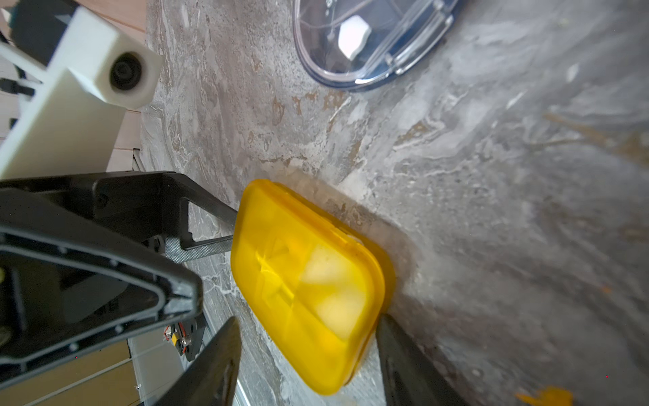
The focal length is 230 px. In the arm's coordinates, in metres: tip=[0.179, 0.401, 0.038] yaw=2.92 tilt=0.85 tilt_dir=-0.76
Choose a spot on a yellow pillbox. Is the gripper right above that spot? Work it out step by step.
Yellow pillbox: pixel (309, 291)
Where the gripper would land: (320, 325)
Gap right in the image ≈ -0.006 m
Gap up in the image ≈ 0.012 m
Image right, in the arm's axes = (cos(yaw), sin(yaw)) = (cos(2.92), sin(2.92)) = (-0.976, 0.220)
Image up, in the arm's axes = (-sin(yaw), cos(yaw)) = (-0.220, -0.976)
Move = gap right * image right + gap up * image up = -0.006 * (-0.976, 0.220) + 0.012 * (-0.220, -0.976) = (0.003, -0.013) m
Target = tip + move = (0.179, 0.401) + (0.003, -0.013) = (0.182, 0.388) m
Length of the move = sqrt(0.003^2 + (-0.013)^2) = 0.013 m
Lined up (within 0.02 m)? 0.013 < 0.02, so yes
